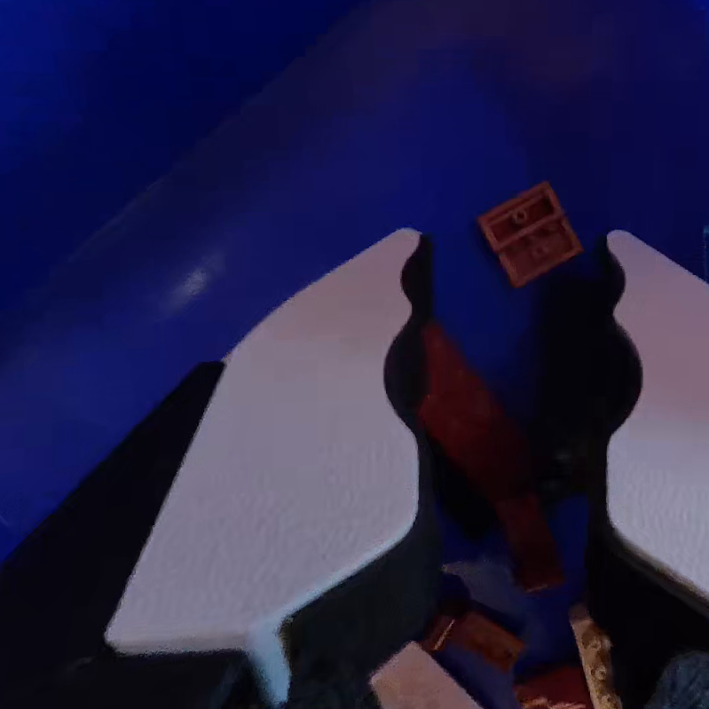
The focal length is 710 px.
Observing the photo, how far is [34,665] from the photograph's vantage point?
7.0 centimetres

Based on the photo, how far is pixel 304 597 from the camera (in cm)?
7.0

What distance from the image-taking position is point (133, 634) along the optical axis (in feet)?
0.233

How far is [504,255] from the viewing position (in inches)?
5.51

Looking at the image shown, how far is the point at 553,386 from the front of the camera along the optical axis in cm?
14.8

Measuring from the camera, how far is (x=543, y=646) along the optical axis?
0.173 meters
